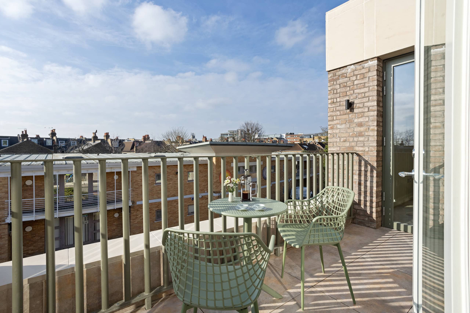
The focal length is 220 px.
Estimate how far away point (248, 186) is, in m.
2.199
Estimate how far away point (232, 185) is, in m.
2.154
